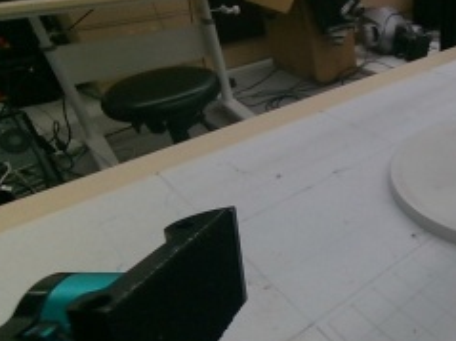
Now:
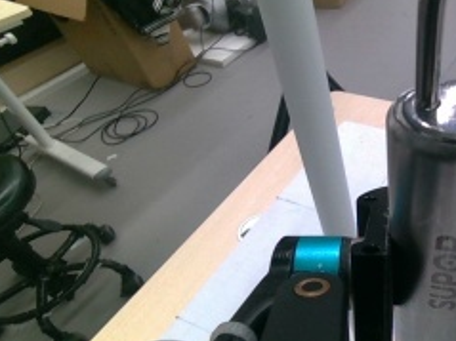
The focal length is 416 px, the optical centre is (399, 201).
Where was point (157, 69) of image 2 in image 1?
[325, 66]
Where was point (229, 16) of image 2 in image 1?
[395, 39]
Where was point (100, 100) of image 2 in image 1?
[274, 83]
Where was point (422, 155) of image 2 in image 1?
moved
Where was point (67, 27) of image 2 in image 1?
[271, 25]
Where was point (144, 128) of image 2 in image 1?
hidden
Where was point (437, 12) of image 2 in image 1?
moved
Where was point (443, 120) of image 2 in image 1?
out of view
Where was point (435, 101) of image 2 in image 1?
out of view
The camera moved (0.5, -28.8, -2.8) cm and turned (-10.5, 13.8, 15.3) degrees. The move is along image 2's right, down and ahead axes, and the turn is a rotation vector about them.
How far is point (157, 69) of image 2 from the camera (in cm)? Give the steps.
Match in image 1: (325, 66)
Lens distortion: small
Corrected for the turn = (325, 66) rotated by (10.5, -13.8, -15.3) degrees = (153, 3)
Shift in y = 3 - 69 = -66 px
Pixels from centre = 3 - 201 = -198 px
Depth = (focal length × move down - pixels from centre × move ahead) / shift = (416 × (-28.8) - (-198) × (-2.8)) / (-66) = (-11980.8 - 554.4) / (-66) = -12535.2 / (-66) = 189.9 cm
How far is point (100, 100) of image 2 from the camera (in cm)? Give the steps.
Match in image 1: (274, 83)
Lens distortion: small
Corrected for the turn = (274, 83) rotated by (10.5, -13.8, -15.3) degrees = (95, 36)
Shift in y = 36 - 100 = -64 px
Pixels from centre = 36 - 201 = -165 px
Depth = (focal length × move down - pixels from centre × move ahead) / shift = (416 × (-28.8) - (-165) × (-2.8)) / (-64) = (-11980.8 - 462) / (-64) = -12442.8 / (-64) = 194.4 cm
